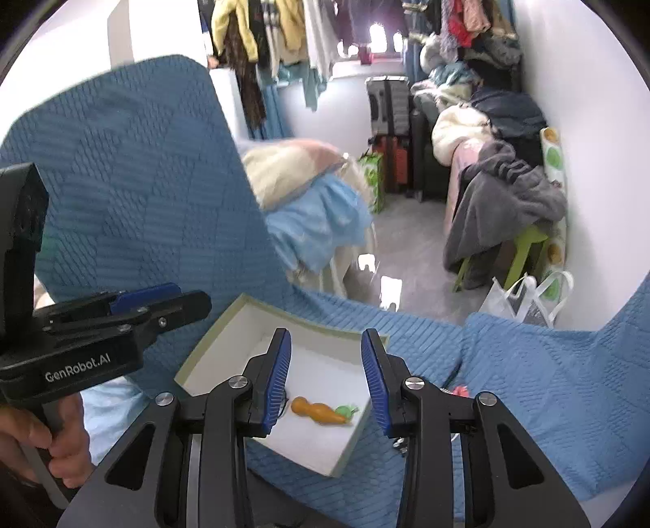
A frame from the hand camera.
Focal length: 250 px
Q: Which is the more faraway one, the point at (349, 308) or the point at (127, 308)?
A: The point at (349, 308)
Q: Which is the more faraway one, the point at (322, 288) or the point at (187, 76)?
A: The point at (322, 288)
Q: Which is the more faraway one, the point at (341, 468) or the point at (353, 162)?
A: The point at (353, 162)
